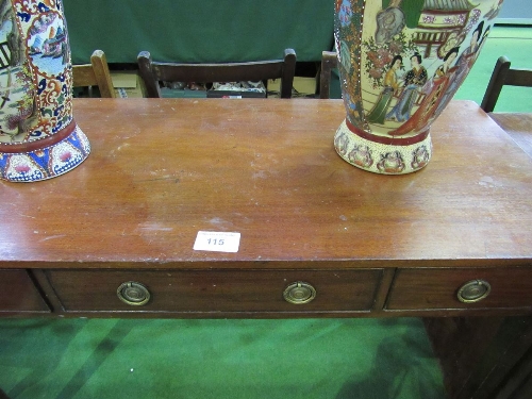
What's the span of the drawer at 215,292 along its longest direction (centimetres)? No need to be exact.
50 centimeters or so.
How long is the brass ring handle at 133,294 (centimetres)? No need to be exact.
It's about 5 centimeters long.
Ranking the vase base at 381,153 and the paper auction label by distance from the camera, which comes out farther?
I'd go with the vase base.
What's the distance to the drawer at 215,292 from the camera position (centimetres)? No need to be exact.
Somewhere near 90 centimeters.
